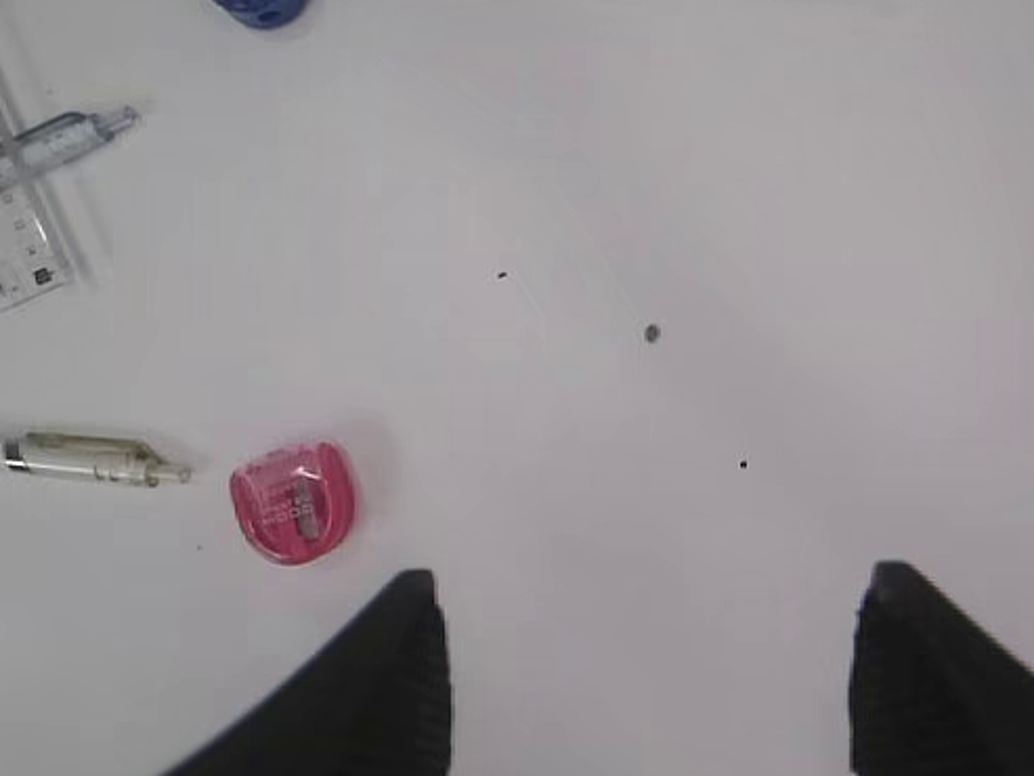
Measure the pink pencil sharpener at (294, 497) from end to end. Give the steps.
True size ≈ 4.1 cm
Opposite edges: (279, 450), (315, 559)
Size in the image = √((315 − 279)² + (559 − 450)²) = 115 px
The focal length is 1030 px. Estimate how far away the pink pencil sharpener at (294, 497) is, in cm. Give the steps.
Distance from the camera = focal length × true size / size in the image = 1030 × 4.1 / 115 = 36.7 cm
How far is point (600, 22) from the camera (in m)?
0.379
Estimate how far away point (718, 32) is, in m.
0.379
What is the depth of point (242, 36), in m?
0.379
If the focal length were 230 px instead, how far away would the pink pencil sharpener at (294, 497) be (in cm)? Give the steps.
Distance from the camera = focal length × true size / size in the image = 230 × 4.1 / 115 = 8.2 cm
